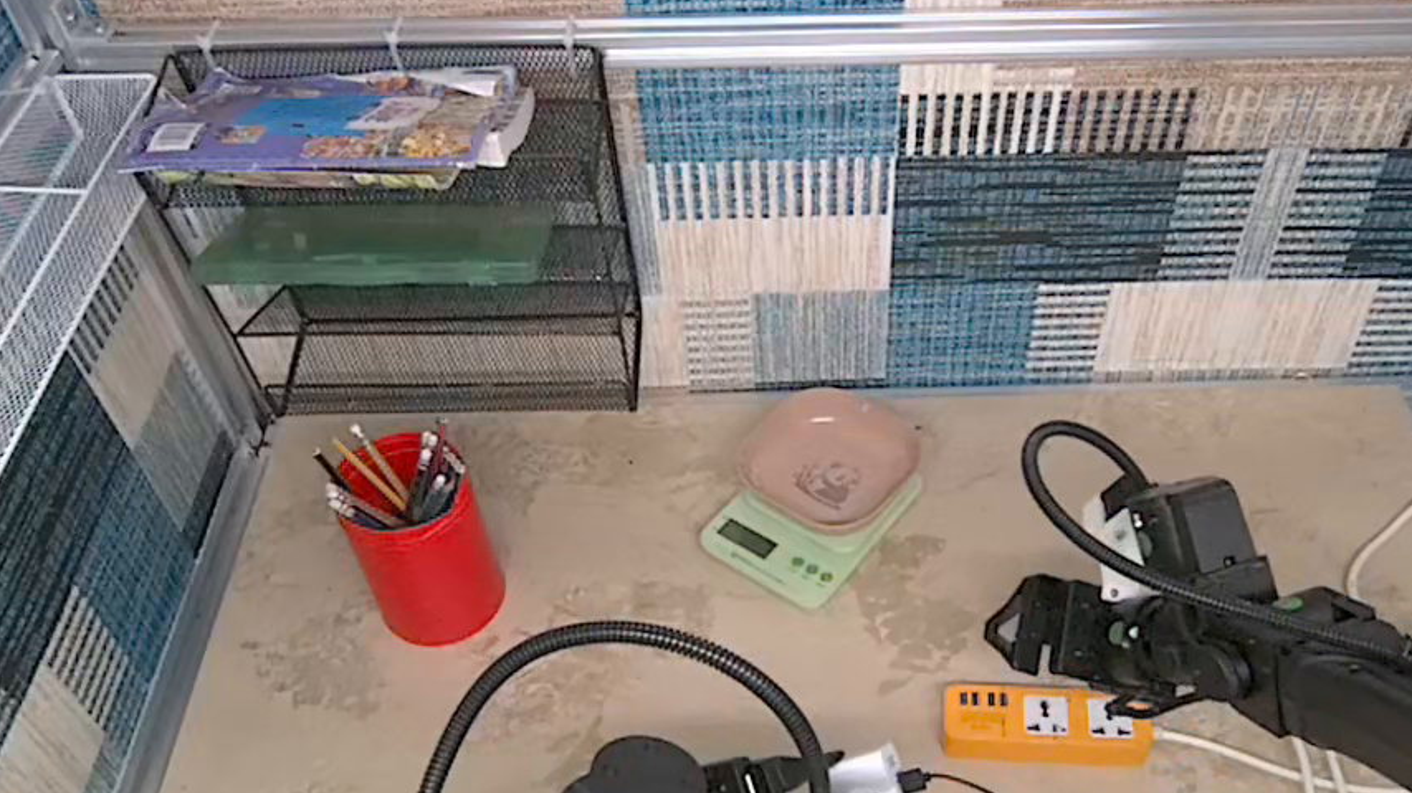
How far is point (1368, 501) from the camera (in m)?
1.151
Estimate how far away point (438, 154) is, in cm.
81.2
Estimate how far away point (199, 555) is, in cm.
117.5
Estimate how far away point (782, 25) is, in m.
0.977
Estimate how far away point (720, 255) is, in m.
1.147
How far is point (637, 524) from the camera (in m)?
1.150
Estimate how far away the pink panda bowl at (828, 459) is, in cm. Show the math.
Real size ~ 15.7 cm
Opposite edges: (741, 459), (916, 459)
Size in pixels = 916 - 741 = 175 px
Focal length ~ 1250 px
Distance from the camera = focal length * real size / size in pixels = 1250 * 15.7 / 175 = 112.1 cm
